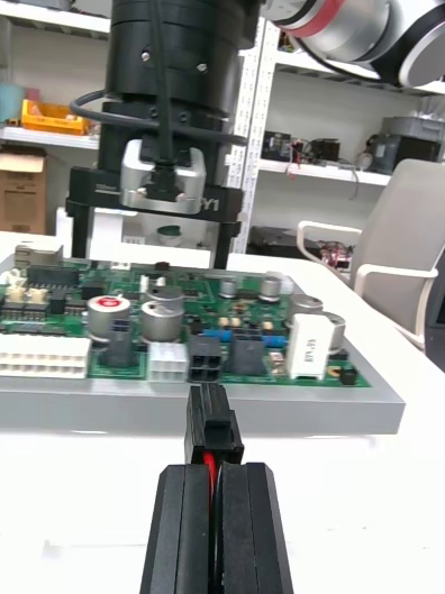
depth from camera for pixel (362, 67)
A: 20 cm B: 44 cm C: 4 cm D: 9 cm

B

Figure out whether pixel (132, 378) or pixel (10, 186) is nearer the camera.
A: pixel (132, 378) B: pixel (10, 186)

A

From where this photo was taken, how far away is the black connector @ (205, 359)?
A: 67 cm B: 27 cm C: 17 cm D: 43 cm

C

Is pixel (260, 362) further back in the scene than pixel (300, 93)?
A: No B: Yes

A

What's the distance from my viewpoint to pixel (42, 586)?
A: 39 cm B: 14 cm C: 66 cm D: 24 cm

D

